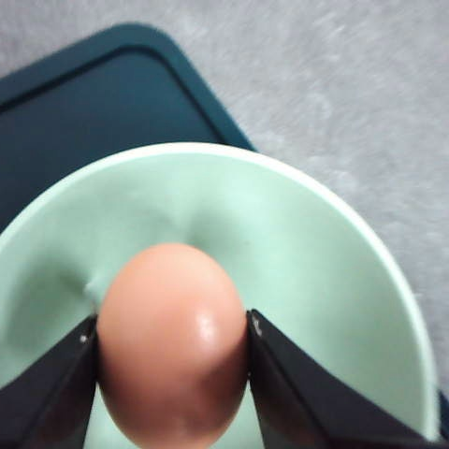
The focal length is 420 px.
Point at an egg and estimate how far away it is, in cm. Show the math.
Location: (171, 326)
Edge pixels: (98, 346), (247, 346)
Apparent size = 247 − 98 = 149 px
Actual size ≈ 3.8 cm
Distance = focal length × actual size / apparent size = 420 × 3.8 / 149 = 10.7 cm
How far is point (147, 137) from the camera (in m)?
0.20
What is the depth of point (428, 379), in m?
0.12
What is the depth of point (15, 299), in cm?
13.5
